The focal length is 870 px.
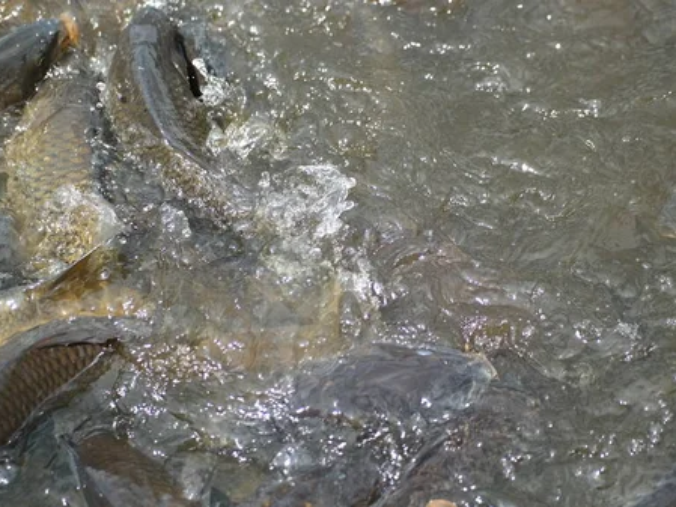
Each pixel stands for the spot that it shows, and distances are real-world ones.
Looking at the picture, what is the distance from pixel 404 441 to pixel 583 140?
1.73 m

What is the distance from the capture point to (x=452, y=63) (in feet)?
14.4

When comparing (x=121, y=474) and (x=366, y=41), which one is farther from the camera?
(x=366, y=41)

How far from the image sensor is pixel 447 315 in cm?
348

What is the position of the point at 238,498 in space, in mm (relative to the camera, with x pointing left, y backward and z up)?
(337, -2969, -833)

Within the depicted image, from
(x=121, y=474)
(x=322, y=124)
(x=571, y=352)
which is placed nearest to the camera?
(x=121, y=474)

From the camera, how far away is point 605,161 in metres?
3.87

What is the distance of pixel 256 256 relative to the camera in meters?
3.85

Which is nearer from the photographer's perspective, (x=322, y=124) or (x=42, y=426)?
(x=42, y=426)

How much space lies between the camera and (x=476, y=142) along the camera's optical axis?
404 centimetres

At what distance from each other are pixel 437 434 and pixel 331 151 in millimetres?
1648

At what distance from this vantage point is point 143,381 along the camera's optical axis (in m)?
3.43

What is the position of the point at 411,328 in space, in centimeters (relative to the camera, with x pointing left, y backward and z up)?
(-29, -346, -30)

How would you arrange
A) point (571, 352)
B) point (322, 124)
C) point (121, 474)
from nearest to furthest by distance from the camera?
point (121, 474) < point (571, 352) < point (322, 124)

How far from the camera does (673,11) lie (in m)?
4.37

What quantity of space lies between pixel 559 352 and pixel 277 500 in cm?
120

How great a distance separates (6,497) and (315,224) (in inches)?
65.3

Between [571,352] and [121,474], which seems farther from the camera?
[571,352]

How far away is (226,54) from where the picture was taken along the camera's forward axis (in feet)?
15.3

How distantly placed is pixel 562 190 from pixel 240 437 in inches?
68.9

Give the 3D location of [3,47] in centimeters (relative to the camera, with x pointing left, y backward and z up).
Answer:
(172, -451, 106)

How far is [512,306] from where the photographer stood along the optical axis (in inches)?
137

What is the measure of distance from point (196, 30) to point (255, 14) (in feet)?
1.29
